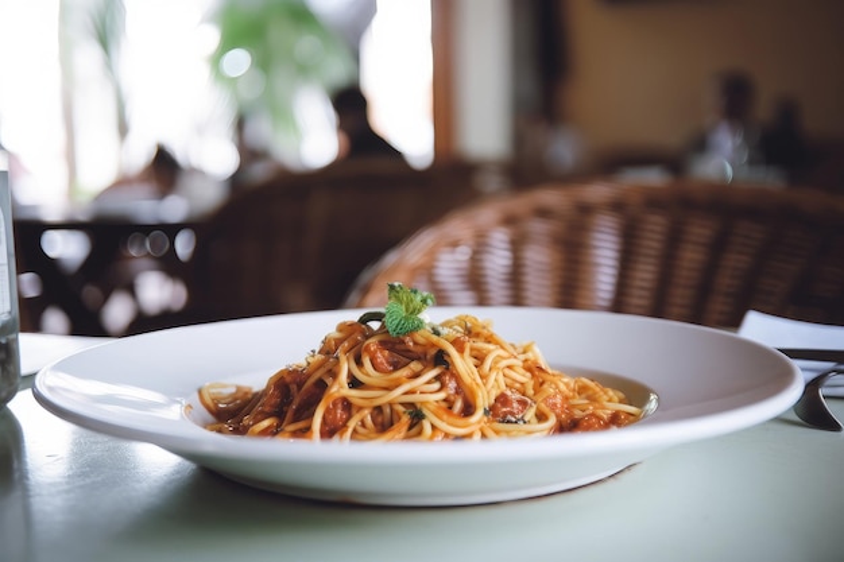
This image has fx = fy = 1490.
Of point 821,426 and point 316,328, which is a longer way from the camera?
Point 316,328.
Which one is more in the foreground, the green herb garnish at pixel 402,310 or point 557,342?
The green herb garnish at pixel 402,310.
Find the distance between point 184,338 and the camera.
65.5 cm.
